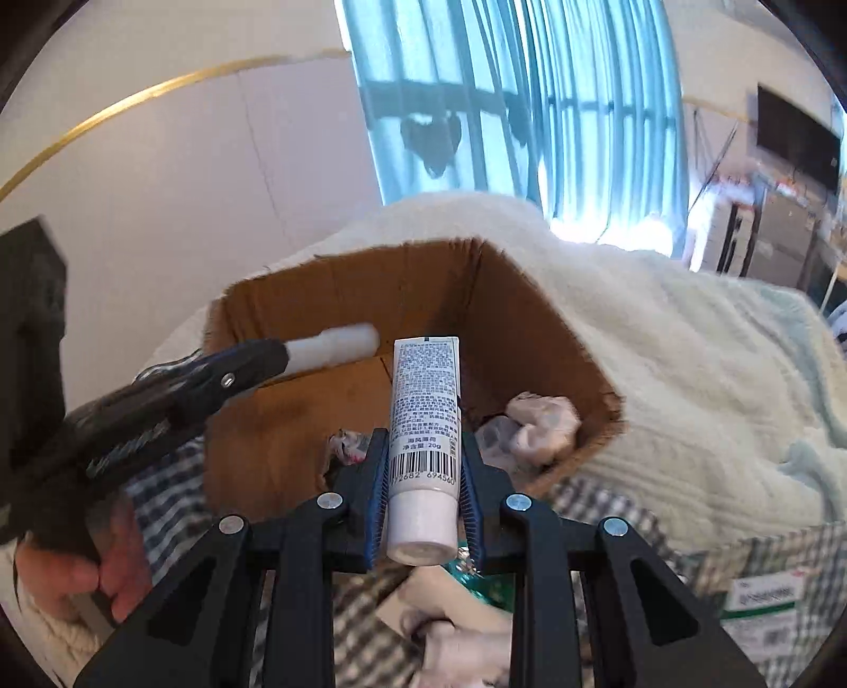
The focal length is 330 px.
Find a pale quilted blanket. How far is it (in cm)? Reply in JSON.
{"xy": [688, 381], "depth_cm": 32.5}
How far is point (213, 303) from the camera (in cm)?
22.0
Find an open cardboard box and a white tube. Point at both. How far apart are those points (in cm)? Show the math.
Open cardboard box: pixel (530, 307), depth ~ 27.3 cm
White tube: pixel (426, 413), depth ~ 11.2 cm
Offset in the image plane ~ 11.1 cm
Depth offset = 27.3 - 11.2 = 16.1 cm
Total distance = sqrt(offset in the image plane**2 + depth offset**2) = sqrt(11.1**2 + 16.1**2) = 19.6 cm
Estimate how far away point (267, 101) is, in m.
0.458
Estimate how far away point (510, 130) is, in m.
1.274
